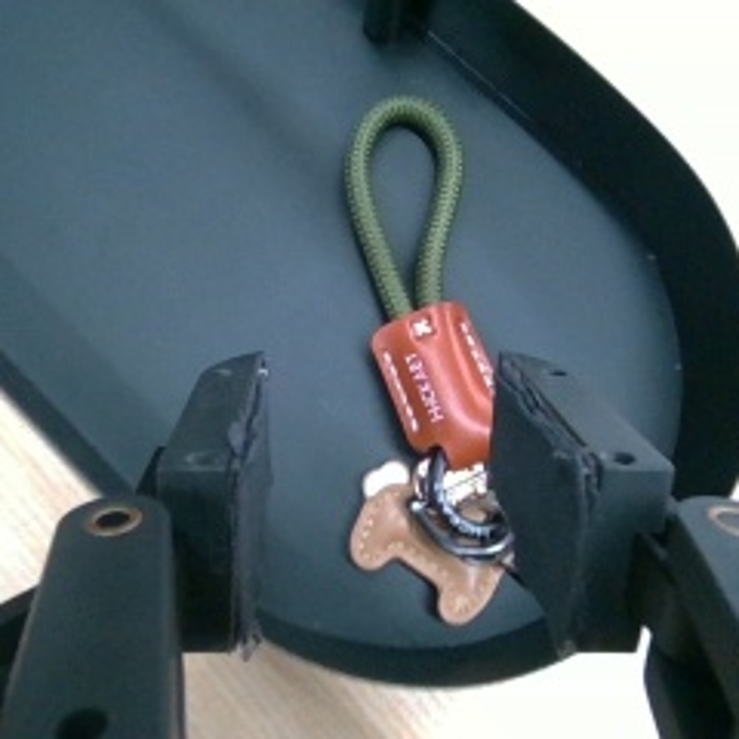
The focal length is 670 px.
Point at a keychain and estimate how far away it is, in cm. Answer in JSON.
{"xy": [423, 417], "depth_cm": 16.2}
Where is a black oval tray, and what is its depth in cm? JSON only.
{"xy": [56, 198], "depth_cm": 18.3}
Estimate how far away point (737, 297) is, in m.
0.16
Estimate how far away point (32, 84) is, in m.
0.19
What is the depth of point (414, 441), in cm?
16.4
